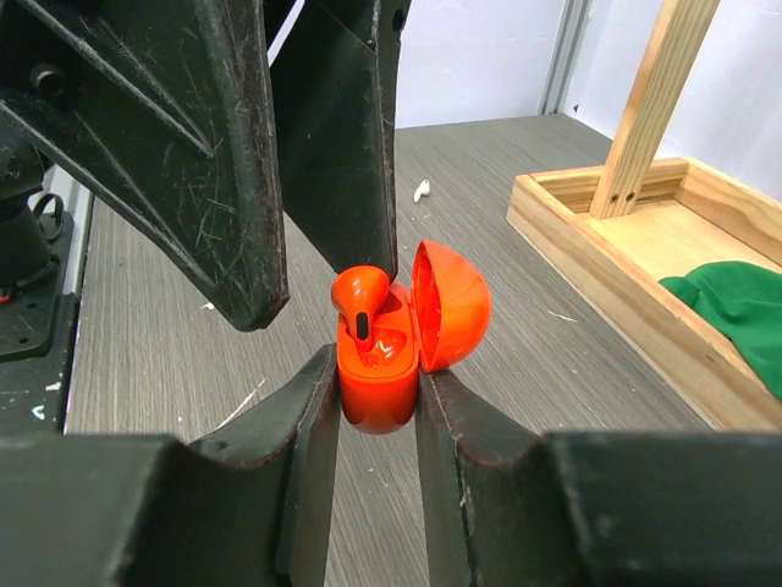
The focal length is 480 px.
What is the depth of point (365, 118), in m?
0.13
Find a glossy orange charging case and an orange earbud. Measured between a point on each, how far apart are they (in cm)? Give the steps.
Glossy orange charging case: at (430, 324), depth ≈ 11.8 cm
Orange earbud: at (359, 290), depth ≈ 12.6 cm
Offset in the image plane ≈ 2.0 cm
Depth offset = 12.6 − 11.8 = 0.8 cm
Straight-line distance = √(offset in the image plane² + depth offset²) = √(2.0² + 0.8²) = 2.2 cm
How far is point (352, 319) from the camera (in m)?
0.12
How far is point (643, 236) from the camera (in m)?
0.50
